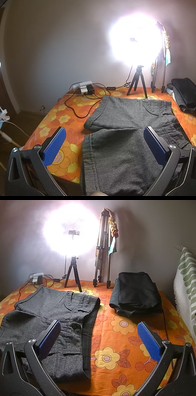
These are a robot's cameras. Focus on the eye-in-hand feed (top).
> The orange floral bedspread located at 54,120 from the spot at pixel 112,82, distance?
485 millimeters
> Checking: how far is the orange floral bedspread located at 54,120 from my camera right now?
432 millimeters
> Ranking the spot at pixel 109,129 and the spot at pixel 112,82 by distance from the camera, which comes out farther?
the spot at pixel 112,82
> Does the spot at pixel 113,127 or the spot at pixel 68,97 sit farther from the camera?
the spot at pixel 68,97
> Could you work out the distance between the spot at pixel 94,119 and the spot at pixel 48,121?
265 millimeters
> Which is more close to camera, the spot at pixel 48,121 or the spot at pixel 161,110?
the spot at pixel 161,110
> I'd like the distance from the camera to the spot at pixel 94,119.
361 millimeters
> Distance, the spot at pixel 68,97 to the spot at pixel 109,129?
428 millimeters
